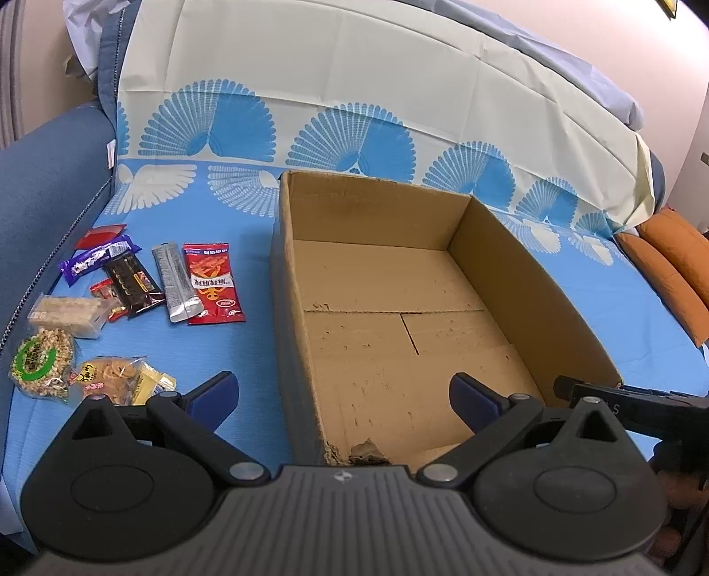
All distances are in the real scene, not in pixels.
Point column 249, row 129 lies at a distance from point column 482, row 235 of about 45.8 cm.
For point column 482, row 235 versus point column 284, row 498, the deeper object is point column 482, row 235.
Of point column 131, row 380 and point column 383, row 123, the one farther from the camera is point column 383, row 123.
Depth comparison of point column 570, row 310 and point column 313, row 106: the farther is point column 313, row 106.
